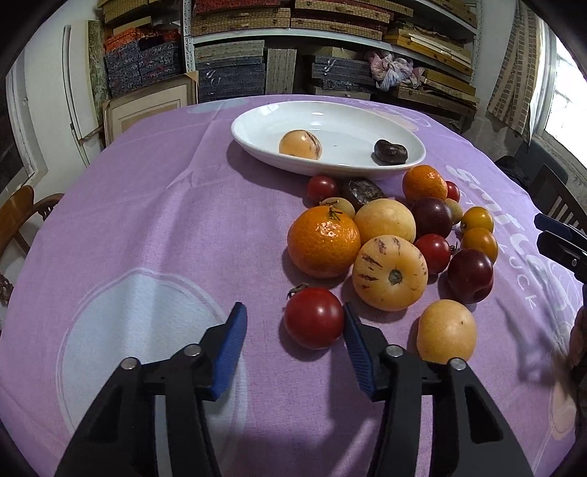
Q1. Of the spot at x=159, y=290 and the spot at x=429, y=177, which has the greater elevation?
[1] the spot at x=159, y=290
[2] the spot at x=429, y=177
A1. [2] the spot at x=429, y=177

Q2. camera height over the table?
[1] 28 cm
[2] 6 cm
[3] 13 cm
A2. [3] 13 cm

